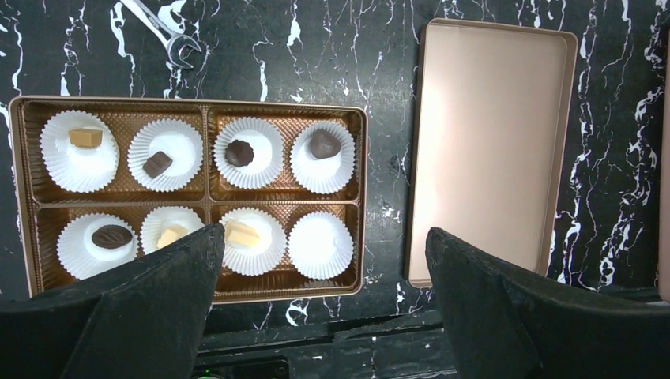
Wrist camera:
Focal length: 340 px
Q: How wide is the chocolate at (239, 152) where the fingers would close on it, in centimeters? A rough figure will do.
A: approx. 3 cm
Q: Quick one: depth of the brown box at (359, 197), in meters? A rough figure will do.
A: approx. 0.36 m
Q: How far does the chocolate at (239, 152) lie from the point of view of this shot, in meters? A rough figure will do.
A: approx. 0.36 m
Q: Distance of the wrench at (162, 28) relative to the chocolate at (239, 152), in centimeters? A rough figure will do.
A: approx. 15 cm
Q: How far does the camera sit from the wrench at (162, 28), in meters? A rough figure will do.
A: approx. 0.35 m
